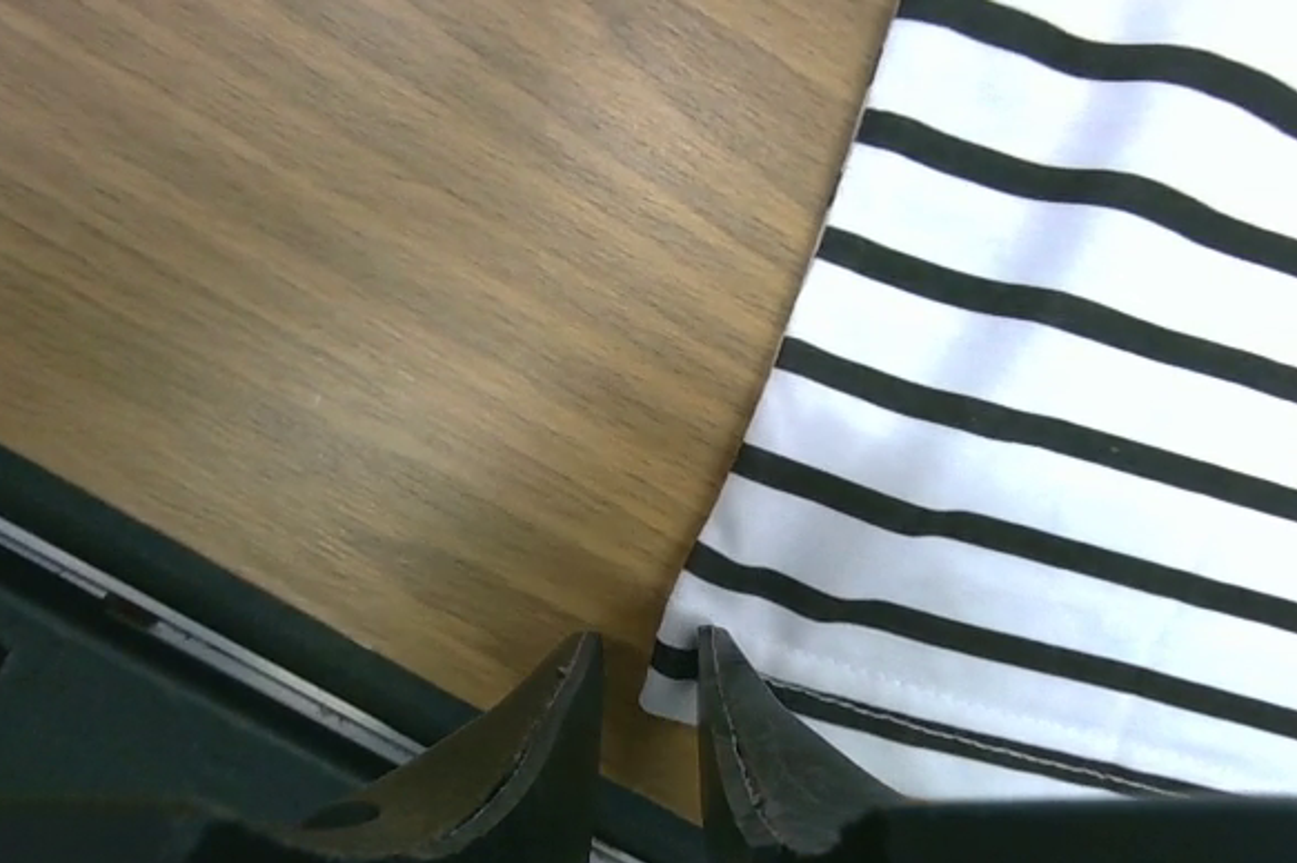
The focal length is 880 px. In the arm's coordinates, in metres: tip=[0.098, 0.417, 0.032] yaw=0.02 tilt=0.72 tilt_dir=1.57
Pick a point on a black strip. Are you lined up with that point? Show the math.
Black strip: at (1171, 65)
Going straight down, the gripper lands at: (648, 643)
Error right in the picture ≈ 0.083 m
Error up in the picture ≈ 0.092 m
Picture right, in the arm's axes = (cos(yaw), sin(yaw)) = (cos(0.02), sin(0.02)) = (1.000, 0.020)
Picture up, in the arm's axes = (-sin(yaw), cos(yaw)) = (-0.020, 1.000)
Move = error right · picture right + error up · picture up = 0.083 · (1.000, 0.020) + 0.092 · (-0.020, 1.000) = (0.081, 0.094) m
Target = tip + move = (0.098, 0.417) + (0.081, 0.094) = (0.179, 0.511) m
Length of the move = √(0.081² + 0.094²) = 0.124 m
Lined up (within 0.02 m)? 0.124 ≥ 0.02, so no
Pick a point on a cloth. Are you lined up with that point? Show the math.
Cloth: at (1042, 534)
Going straight down, the gripper lands at: (648, 643)
Error right in the picture ≈ 0.069 m
Error up in the picture ≈ 0.019 m
Picture right, in the arm's axes = (cos(yaw), sin(yaw)) = (cos(0.02), sin(0.02)) = (1.000, 0.020)
Picture up, in the arm's axes = (-sin(yaw), cos(yaw)) = (-0.020, 1.000)
Move = error right · picture right + error up · picture up = 0.069 · (1.000, 0.020) + 0.019 · (-0.020, 1.000) = (0.069, 0.020) m
Target = tip + move = (0.098, 0.417) + (0.069, 0.020) = (0.167, 0.437) m
Length of the move = √(0.069² + 0.020²) = 0.072 m
Lined up (within 0.02 m)? 0.072 ≥ 0.02, so no
